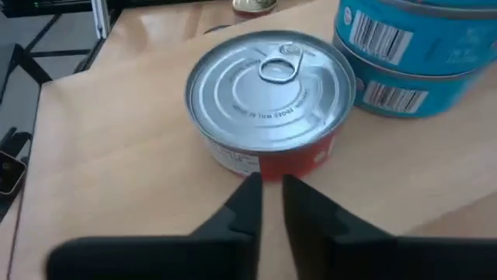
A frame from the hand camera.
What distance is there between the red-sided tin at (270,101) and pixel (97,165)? Approximately 11.1 cm.
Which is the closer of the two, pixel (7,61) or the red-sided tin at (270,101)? The red-sided tin at (270,101).
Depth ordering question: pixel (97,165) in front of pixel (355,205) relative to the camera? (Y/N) N.
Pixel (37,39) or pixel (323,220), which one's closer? Pixel (323,220).
